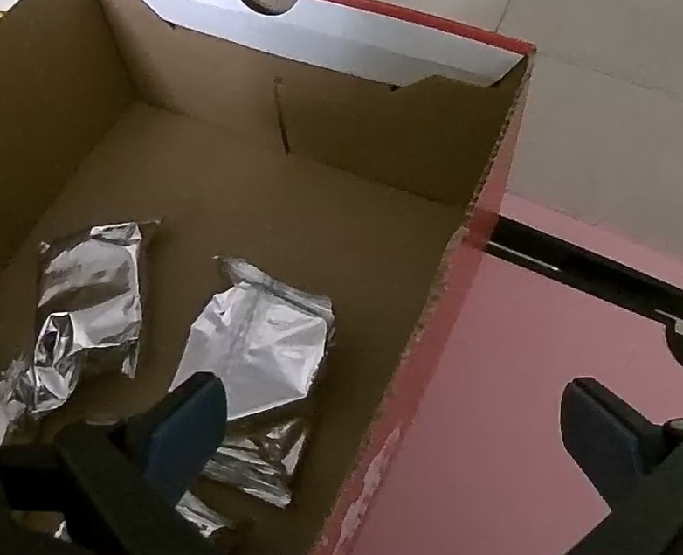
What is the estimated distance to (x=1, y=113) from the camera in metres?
0.28

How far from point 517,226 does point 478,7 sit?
56.6cm

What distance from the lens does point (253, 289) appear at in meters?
0.28

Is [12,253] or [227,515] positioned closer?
[227,515]

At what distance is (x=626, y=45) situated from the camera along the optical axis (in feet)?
2.42

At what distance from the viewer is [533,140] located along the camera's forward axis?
669mm

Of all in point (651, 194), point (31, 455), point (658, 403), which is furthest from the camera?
point (651, 194)

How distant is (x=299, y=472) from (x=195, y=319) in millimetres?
88

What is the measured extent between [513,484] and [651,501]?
207 mm

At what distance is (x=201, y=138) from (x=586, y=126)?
1.602 feet

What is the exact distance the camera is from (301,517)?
0.819 ft

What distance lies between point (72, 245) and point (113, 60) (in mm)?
115

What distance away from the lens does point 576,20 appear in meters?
0.76

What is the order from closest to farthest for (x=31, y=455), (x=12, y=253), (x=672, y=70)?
(x=31, y=455) < (x=12, y=253) < (x=672, y=70)

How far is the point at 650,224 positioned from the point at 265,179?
0.45 metres

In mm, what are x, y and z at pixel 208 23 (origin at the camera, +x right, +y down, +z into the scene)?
(-63, -116, 280)

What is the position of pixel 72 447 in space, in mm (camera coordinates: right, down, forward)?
(-38, 24, 84)

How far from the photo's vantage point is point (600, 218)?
2.035 ft

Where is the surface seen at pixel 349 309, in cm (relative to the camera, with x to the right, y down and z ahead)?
(0.4, 1.5, 29.7)

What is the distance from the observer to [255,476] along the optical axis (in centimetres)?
24.9

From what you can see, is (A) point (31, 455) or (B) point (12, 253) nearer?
(A) point (31, 455)

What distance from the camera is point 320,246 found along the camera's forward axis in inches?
12.40

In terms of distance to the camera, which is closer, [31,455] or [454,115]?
[31,455]
